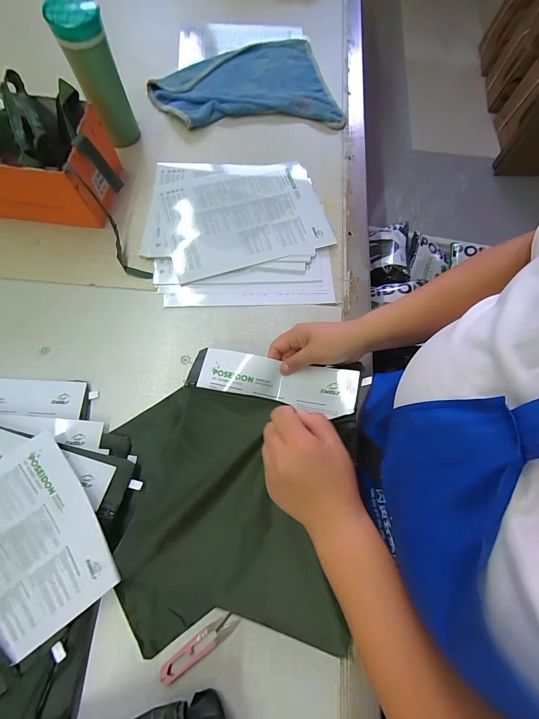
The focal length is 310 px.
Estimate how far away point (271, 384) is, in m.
0.392
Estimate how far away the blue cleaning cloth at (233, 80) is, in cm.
66.7
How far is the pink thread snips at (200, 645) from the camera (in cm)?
37.7
